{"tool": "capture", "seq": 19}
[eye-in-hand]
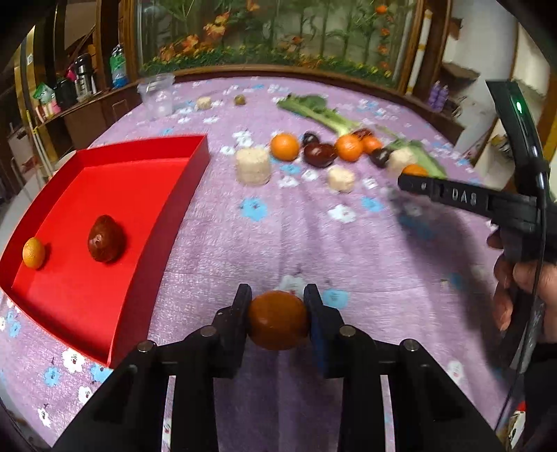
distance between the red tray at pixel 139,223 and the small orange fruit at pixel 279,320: 15.5cm
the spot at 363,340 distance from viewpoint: 6.9cm
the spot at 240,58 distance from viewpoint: 95.3cm
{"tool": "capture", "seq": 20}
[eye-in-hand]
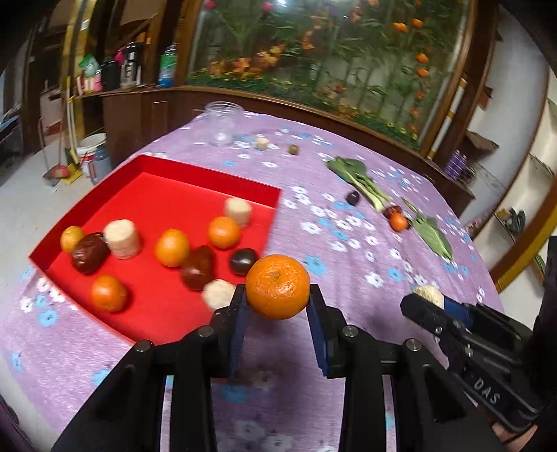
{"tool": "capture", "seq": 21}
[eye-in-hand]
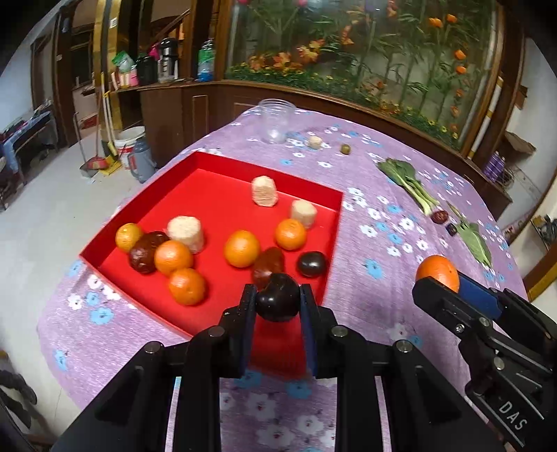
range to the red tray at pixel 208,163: 31.1cm
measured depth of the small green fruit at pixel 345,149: 44.3cm
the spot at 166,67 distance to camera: 110.4cm
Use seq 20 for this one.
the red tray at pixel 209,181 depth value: 28.6cm
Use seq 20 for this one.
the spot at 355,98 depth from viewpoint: 114.5cm
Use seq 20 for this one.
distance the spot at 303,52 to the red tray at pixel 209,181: 126.3cm
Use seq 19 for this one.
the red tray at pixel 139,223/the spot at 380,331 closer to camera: the spot at 380,331
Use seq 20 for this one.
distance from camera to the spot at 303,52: 95.1cm
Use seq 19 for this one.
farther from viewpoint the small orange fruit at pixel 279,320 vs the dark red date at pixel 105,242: the dark red date
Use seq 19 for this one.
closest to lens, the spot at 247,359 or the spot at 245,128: the spot at 247,359
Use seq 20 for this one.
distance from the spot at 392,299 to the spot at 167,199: 32.1cm
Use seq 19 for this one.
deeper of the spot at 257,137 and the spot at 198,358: the spot at 257,137
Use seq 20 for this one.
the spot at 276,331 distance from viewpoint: 17.6cm
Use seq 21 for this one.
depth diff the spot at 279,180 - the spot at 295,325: 11.6cm
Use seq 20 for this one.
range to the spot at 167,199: 25.9cm
